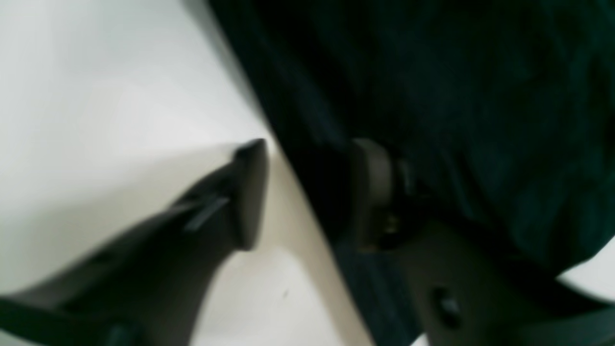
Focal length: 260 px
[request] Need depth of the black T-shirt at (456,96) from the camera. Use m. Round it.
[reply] 0.12 meters
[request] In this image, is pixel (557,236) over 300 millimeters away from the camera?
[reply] no
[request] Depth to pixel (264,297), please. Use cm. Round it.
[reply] 13 centimeters
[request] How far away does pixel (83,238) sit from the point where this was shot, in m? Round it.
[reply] 0.12 meters
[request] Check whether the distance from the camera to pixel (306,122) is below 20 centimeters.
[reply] yes
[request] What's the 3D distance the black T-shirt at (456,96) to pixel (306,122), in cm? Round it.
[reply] 7 centimeters
